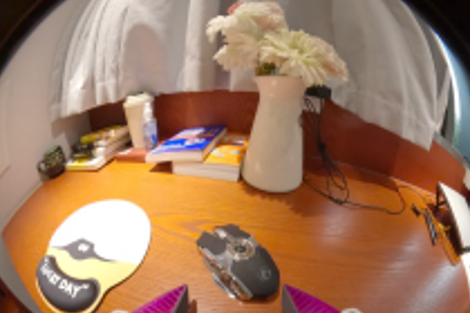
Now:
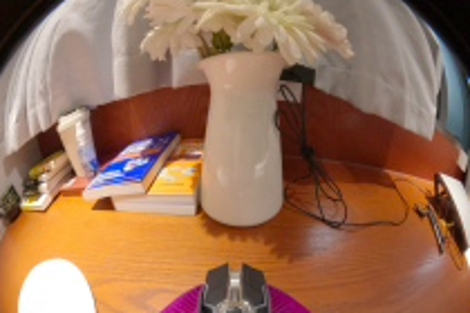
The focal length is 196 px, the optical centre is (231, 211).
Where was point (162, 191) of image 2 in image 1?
[216, 161]
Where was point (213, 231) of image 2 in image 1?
[249, 193]
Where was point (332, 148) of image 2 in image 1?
[346, 154]
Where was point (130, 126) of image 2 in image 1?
[186, 115]
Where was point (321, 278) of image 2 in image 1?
[324, 230]
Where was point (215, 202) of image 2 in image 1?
[253, 173]
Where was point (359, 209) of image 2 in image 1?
[360, 196]
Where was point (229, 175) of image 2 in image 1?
[266, 153]
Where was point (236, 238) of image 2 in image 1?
[265, 198]
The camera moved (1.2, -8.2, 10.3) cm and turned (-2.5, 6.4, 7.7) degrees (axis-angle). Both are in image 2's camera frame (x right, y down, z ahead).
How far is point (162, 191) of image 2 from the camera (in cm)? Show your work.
Match in image 1: (216, 161)
Lens distortion: small
Without the rotation = (216, 161) rotated by (2.5, -6.4, -7.7) degrees = (186, 155)
Parallax in y = 155 - 191 = -36 px
Pixels from centre = 155 - 211 = -56 px
Depth = (focal length * move down - pixels from centre * move ahead) / parallax = (196 * (-8.2) - (-56) * 10.3) / (-36) = (-1607.2 - (-576.8)) / (-36) = -1030.4 / (-36) = 28.6 cm
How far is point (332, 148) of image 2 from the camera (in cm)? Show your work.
Match in image 1: (346, 154)
Lens distortion: too large to triangulate
Depth ≈ 42.0 cm
